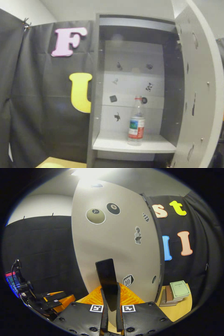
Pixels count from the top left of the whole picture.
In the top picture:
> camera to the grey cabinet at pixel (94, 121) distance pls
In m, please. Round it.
0.51
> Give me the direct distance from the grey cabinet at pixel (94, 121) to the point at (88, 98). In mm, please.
420
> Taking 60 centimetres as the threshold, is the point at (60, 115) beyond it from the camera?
Yes.
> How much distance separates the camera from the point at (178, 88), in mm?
569
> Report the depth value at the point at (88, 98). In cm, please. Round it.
92
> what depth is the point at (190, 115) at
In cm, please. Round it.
40
